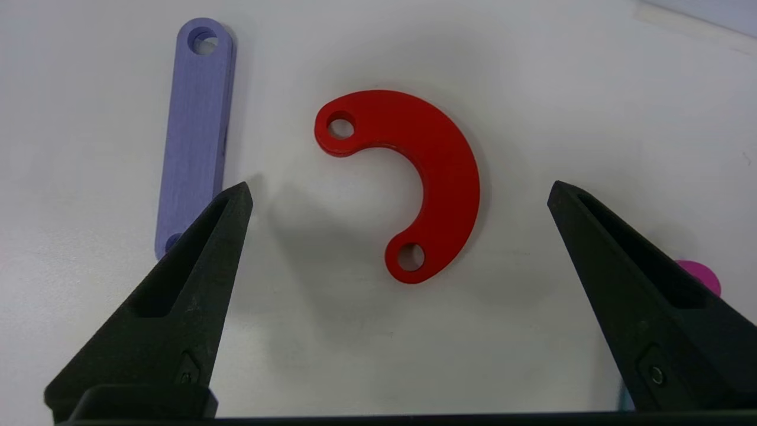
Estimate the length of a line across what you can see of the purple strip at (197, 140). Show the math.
Real span ≈ 2.0 cm
Edge pixels: (166, 137), (226, 143)
Span in pixels = sqrt((226 - 166)^2 + (143 - 137)^2) = 60 px
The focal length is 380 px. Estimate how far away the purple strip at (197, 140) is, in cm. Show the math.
Depth = focal length * real span / span in pixels = 380 * 2.0 / 60 = 12.7 cm
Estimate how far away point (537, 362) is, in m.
0.133
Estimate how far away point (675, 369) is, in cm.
7.0
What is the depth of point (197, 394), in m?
0.061
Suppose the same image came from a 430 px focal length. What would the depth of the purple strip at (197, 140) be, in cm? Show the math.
Depth = focal length * real span / span in pixels = 430 * 2.0 / 60 = 14.3 cm
